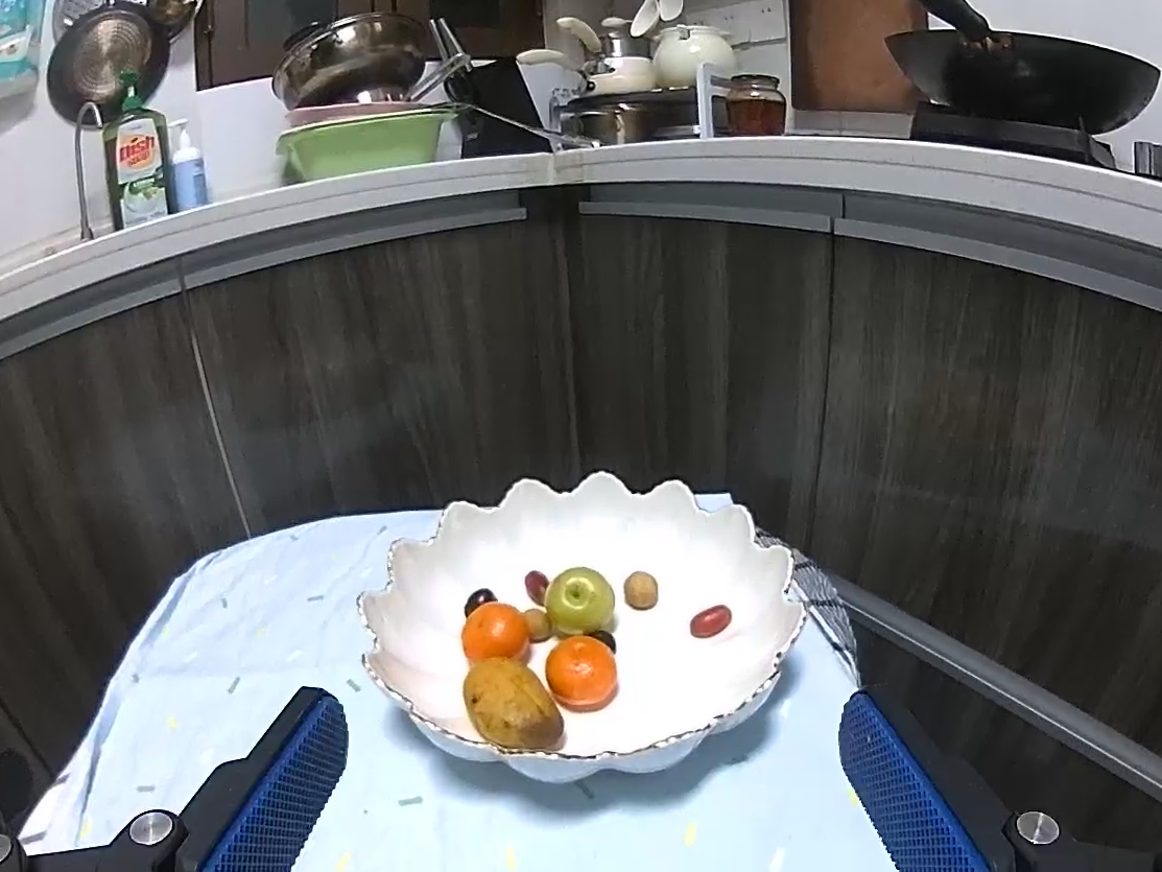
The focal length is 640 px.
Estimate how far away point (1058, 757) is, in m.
0.41
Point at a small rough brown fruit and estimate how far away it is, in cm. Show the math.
Pixel: (516, 714)
Edge pixels: (466, 703), (555, 703)
Span in the image = 555 − 466 = 89 px
Physical span ≈ 5.3 cm
Distance = focal length × physical span ÷ span in the image = 640 × 5.3 ÷ 89 = 38.1 cm
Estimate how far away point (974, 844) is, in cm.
6.5
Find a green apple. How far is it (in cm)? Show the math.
Pixel: (579, 602)
Edge pixels: (545, 607), (614, 593)
Span in the image = √((614 − 545)² + (607 − 593)²) = 70 px
Physical span ≈ 4.9 cm
Distance = focal length × physical span ÷ span in the image = 640 × 4.9 ÷ 70 = 44.8 cm
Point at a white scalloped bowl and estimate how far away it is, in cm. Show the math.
Pixel: (684, 686)
Edge pixels: (372, 646), (803, 608)
Span in the image = √((803 − 372)² + (646 − 608)²) = 433 px
Physical span ≈ 27.1 cm
Distance = focal length × physical span ÷ span in the image = 640 × 27.1 ÷ 433 = 40.1 cm
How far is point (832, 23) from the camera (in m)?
0.81
